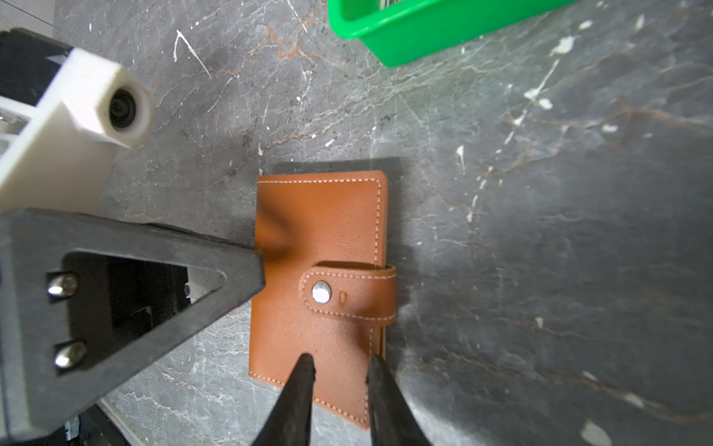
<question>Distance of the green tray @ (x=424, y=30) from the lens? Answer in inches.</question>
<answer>Somewhere near 4 inches.</answer>
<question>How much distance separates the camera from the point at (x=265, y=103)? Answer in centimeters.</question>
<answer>Maybe 16 centimeters.</answer>
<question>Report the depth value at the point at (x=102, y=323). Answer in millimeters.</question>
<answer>The camera is 94 millimeters from the point at (x=102, y=323).</answer>
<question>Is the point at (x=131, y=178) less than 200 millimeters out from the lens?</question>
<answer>no</answer>
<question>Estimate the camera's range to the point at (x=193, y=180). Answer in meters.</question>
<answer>0.20 meters.</answer>
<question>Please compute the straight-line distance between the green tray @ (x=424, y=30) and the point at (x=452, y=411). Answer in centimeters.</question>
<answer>approx 15 centimeters</answer>
